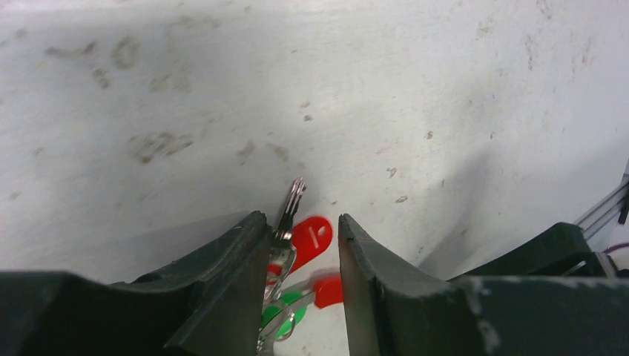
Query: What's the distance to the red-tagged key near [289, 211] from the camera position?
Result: The red-tagged key near [289, 211] sits about 6.3 in away.
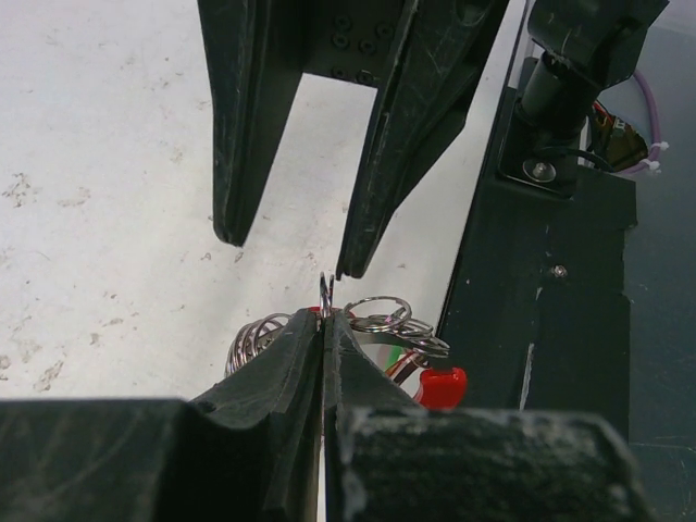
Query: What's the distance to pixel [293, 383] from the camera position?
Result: Pixel [293, 383] sits about 3.4 in away.
